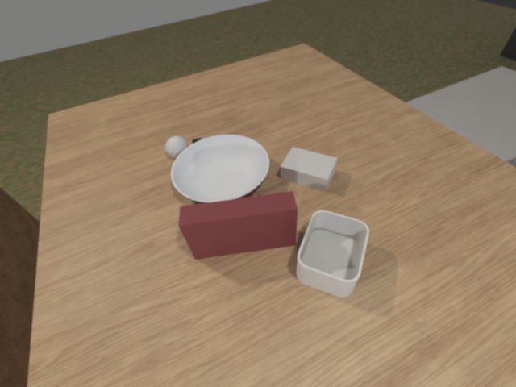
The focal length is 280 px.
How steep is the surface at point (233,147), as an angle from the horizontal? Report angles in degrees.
43°.

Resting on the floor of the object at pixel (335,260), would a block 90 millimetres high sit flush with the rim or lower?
No.

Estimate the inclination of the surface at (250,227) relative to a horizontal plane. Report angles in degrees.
90°.

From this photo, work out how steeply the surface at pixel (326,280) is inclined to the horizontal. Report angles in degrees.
89°.

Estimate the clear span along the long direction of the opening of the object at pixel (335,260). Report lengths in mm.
85 millimetres.

